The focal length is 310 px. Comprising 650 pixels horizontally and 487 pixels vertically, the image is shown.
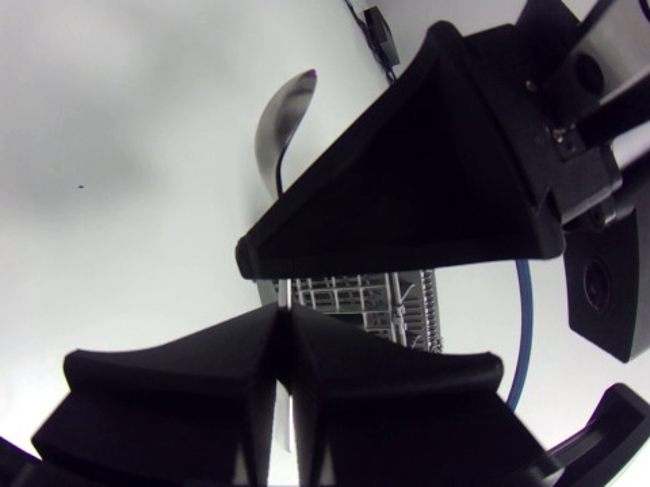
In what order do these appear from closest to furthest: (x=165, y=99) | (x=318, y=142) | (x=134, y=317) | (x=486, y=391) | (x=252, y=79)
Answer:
(x=486, y=391), (x=134, y=317), (x=165, y=99), (x=252, y=79), (x=318, y=142)

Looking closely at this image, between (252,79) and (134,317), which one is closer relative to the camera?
(134,317)

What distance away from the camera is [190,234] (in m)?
0.200

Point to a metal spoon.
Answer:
(285, 114)

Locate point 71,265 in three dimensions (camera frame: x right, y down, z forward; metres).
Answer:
(-0.134, 0.014, 0.123)

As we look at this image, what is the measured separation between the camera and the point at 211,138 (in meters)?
0.226

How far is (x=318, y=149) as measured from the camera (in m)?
0.384

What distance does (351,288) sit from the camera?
21.1 cm

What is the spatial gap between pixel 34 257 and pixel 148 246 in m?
0.075

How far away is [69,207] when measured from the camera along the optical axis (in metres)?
0.124

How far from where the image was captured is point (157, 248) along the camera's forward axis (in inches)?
6.90

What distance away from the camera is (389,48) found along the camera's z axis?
84.6 cm

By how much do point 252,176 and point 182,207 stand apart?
0.086m

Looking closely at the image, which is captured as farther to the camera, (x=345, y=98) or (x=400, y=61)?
(x=400, y=61)

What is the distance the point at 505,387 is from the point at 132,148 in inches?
31.57

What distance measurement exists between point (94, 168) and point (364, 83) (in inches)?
25.36

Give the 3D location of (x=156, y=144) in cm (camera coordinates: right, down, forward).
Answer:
(-11.4, -6.8, 18.0)

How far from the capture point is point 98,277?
137 mm
